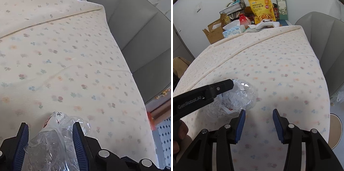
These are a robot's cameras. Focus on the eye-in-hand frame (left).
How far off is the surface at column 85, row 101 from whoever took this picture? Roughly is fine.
roughly 20 centimetres
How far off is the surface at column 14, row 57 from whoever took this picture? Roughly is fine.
roughly 17 centimetres
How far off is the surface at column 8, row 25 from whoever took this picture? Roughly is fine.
roughly 19 centimetres
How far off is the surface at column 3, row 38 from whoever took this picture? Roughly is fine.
roughly 18 centimetres
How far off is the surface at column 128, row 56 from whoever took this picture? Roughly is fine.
roughly 59 centimetres
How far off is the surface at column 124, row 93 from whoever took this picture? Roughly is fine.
roughly 26 centimetres
